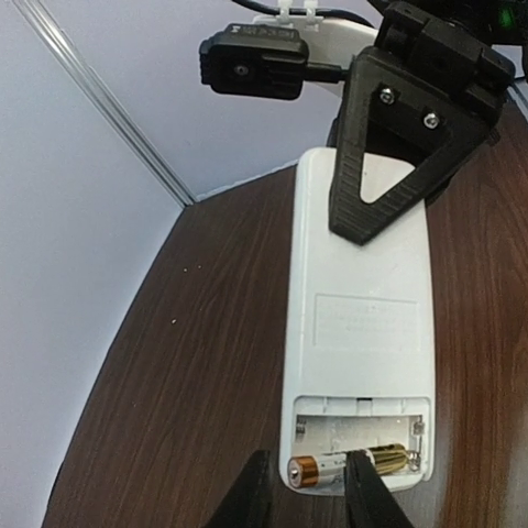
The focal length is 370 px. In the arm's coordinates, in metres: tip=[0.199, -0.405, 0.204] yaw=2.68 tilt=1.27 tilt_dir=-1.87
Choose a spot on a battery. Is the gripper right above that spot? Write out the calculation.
Battery: pixel (321, 470)
Going straight down, the gripper lands at: (327, 475)
Gap right in the image: about -0.002 m
Gap up in the image: about 0.002 m
Image right, in the arm's axes = (cos(yaw), sin(yaw)) = (cos(2.68), sin(2.68)) = (-0.895, 0.445)
Image up, in the arm's axes = (-sin(yaw), cos(yaw)) = (-0.445, -0.895)
Move = gap right * image right + gap up * image up = -0.002 * (-0.895, 0.445) + 0.002 * (-0.445, -0.895) = (0.001, -0.003) m
Target = tip + move = (0.199, -0.405) + (0.001, -0.003) = (0.200, -0.408) m
Distance to move = sqrt(0.001^2 + (-0.003)^2) = 0.003 m
Lined up (within 0.02 m)? 0.003 < 0.02, so yes
